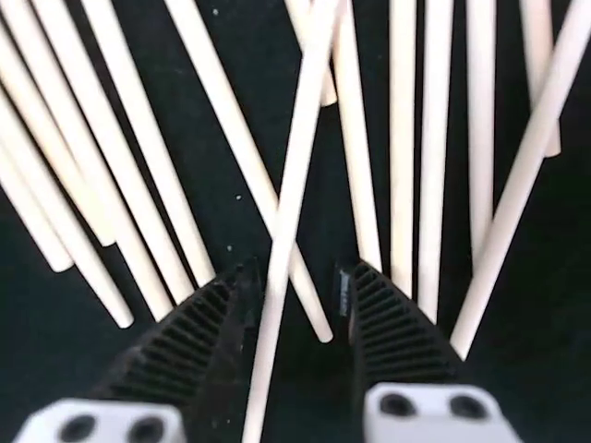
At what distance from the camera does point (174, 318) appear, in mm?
99
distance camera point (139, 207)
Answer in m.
0.112
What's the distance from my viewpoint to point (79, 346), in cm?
13.0
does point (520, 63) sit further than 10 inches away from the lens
no
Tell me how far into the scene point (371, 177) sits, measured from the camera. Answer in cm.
11.5
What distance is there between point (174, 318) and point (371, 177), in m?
0.063
